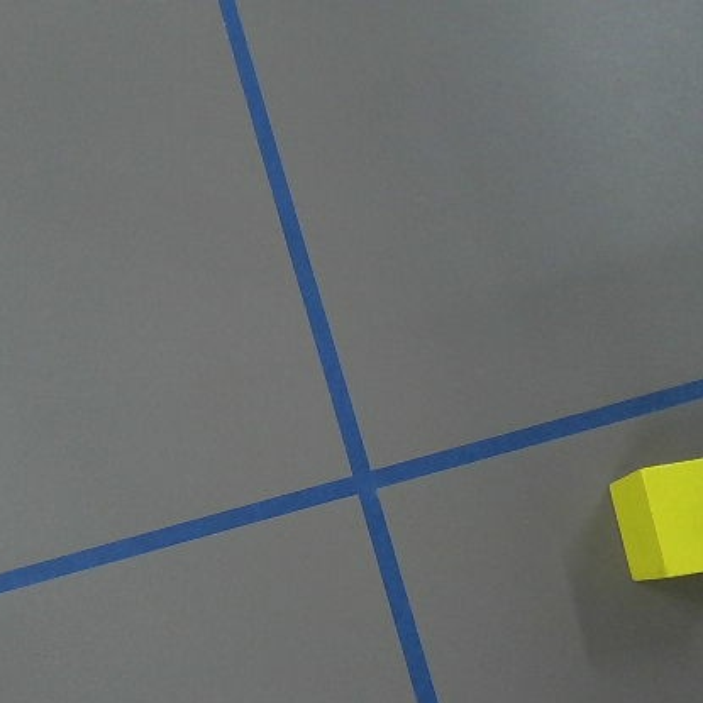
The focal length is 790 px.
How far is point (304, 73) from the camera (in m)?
0.475
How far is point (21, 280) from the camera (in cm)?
45.1
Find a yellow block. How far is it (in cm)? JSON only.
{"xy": [688, 515], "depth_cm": 36.2}
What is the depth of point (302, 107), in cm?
47.0
